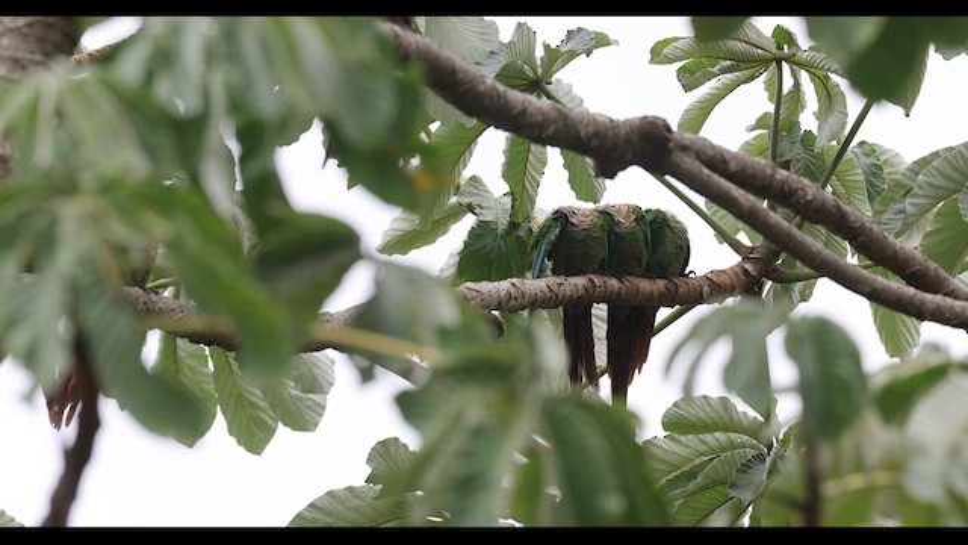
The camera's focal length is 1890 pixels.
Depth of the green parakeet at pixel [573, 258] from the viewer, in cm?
229.8 centimetres.

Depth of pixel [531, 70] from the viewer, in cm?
202.1 centimetres.

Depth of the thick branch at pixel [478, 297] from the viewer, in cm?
175.8 centimetres.

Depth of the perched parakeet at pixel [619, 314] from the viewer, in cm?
228.7 centimetres.

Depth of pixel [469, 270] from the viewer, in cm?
208.5 centimetres.

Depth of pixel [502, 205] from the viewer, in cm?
213.4 centimetres.

